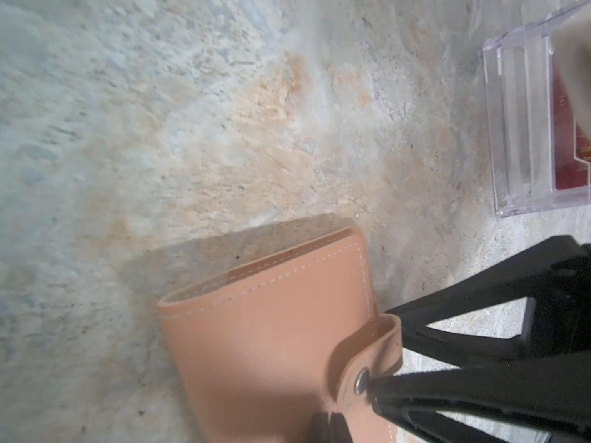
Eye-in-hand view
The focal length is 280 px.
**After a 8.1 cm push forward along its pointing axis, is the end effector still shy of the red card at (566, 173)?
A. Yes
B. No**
A. Yes

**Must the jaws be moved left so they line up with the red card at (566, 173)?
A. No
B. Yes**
A. No

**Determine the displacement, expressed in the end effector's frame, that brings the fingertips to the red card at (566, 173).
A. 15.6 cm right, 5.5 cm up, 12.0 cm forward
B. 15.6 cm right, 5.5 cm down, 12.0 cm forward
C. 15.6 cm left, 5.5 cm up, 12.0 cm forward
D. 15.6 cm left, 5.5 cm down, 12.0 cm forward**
A. 15.6 cm right, 5.5 cm up, 12.0 cm forward

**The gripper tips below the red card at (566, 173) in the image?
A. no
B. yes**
B. yes

